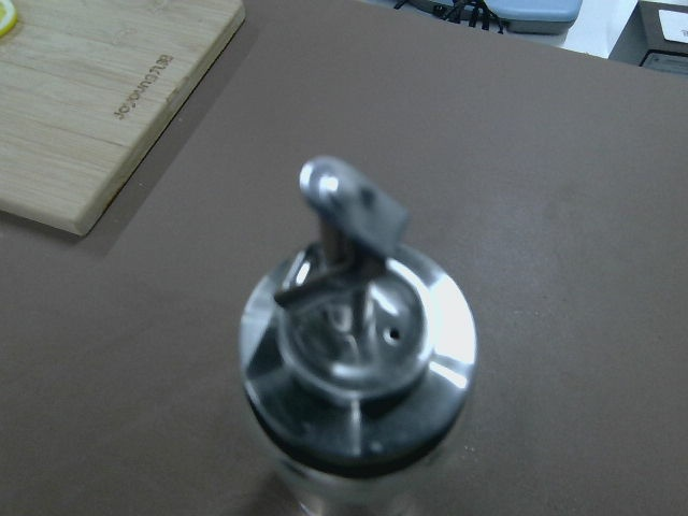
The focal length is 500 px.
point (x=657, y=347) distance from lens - 27 centimetres.
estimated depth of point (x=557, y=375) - 27 centimetres.
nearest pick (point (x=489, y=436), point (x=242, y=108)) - Point (x=489, y=436).
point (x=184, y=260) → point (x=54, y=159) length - 11 centimetres.
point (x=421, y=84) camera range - 38 centimetres.
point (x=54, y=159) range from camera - 32 centimetres.
